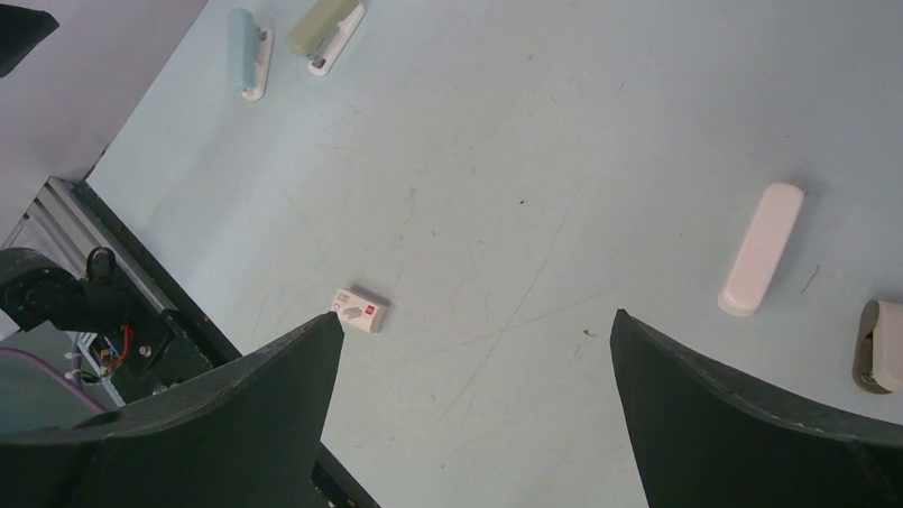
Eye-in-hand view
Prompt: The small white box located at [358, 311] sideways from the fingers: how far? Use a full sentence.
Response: I need to move sideways to line up with the small white box located at [358, 311], and the move is 12 centimetres to the left.

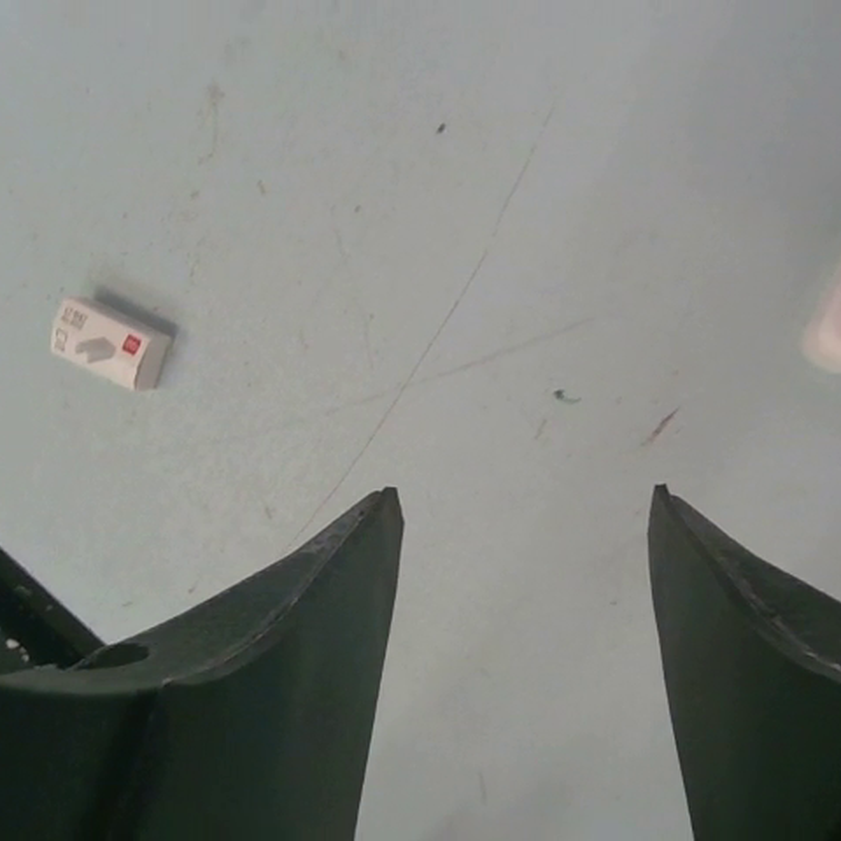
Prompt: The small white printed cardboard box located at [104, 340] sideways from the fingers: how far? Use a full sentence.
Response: I need to move sideways to line up with the small white printed cardboard box located at [104, 340], and the move is 21 centimetres to the left.

